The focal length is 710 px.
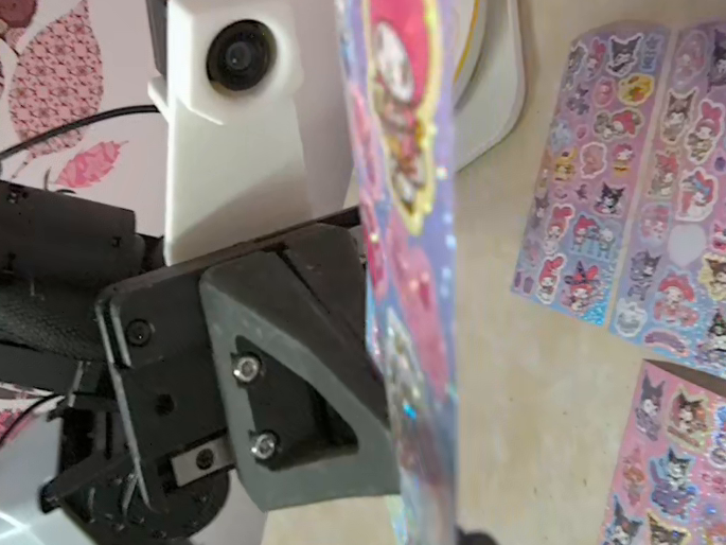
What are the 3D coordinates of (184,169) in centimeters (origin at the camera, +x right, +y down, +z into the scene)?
(-5.2, -2.9, 20.0)

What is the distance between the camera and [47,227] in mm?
260

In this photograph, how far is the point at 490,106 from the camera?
0.554 meters

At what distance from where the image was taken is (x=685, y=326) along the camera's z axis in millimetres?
375

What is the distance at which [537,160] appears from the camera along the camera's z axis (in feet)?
1.648

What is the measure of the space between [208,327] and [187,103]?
2.28 inches

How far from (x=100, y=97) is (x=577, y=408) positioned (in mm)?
545

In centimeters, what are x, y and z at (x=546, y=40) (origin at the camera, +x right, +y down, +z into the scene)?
(13.4, -16.2, 51.7)

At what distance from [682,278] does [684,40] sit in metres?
0.128

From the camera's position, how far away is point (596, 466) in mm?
418

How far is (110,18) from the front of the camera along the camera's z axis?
70.4 centimetres

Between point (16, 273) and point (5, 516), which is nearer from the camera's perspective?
point (16, 273)

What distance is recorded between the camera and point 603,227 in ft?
1.430

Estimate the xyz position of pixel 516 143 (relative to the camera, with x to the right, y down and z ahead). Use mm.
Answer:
(112, -92, 525)

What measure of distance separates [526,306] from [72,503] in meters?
0.302

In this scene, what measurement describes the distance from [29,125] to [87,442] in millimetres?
473

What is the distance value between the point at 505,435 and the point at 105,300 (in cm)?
34.0

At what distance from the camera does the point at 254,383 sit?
7.66 inches

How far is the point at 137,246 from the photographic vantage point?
0.907ft
